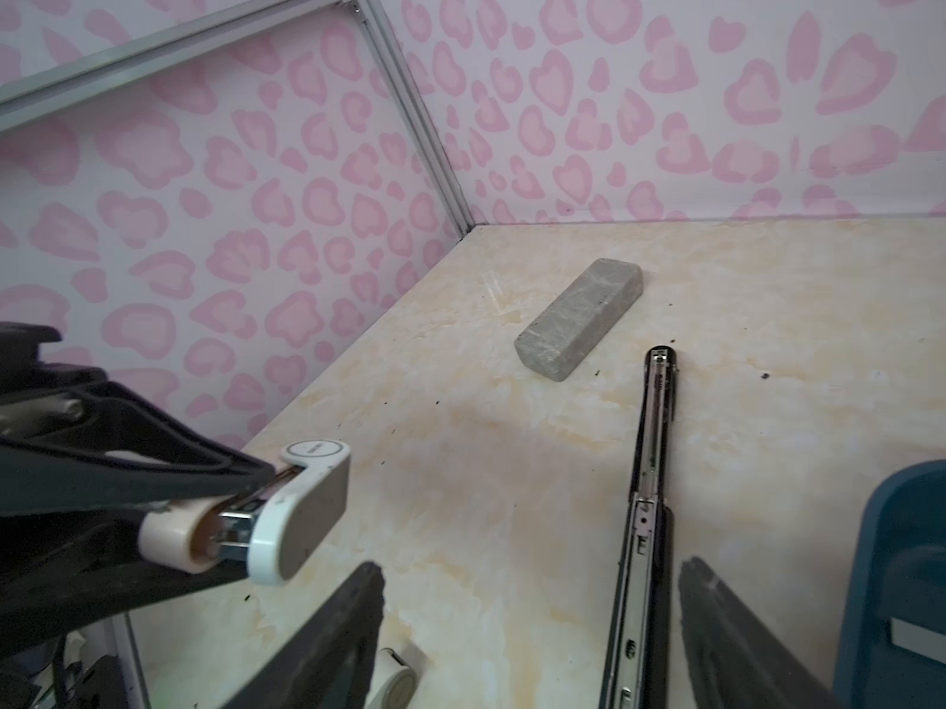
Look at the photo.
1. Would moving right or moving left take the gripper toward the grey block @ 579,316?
right
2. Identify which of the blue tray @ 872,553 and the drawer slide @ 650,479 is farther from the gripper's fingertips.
the drawer slide
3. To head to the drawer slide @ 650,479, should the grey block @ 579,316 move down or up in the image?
down
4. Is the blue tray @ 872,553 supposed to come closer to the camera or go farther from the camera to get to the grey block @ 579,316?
farther
